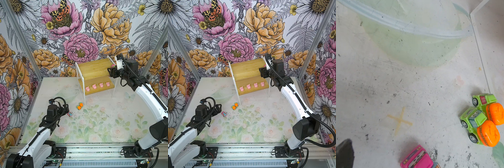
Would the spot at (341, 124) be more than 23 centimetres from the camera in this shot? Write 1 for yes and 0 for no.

0

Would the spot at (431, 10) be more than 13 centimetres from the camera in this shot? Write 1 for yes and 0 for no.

1

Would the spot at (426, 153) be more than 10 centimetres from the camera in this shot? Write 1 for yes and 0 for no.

1

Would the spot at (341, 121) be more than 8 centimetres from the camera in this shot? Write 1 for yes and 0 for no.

1

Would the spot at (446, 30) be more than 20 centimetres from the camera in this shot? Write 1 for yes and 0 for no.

1

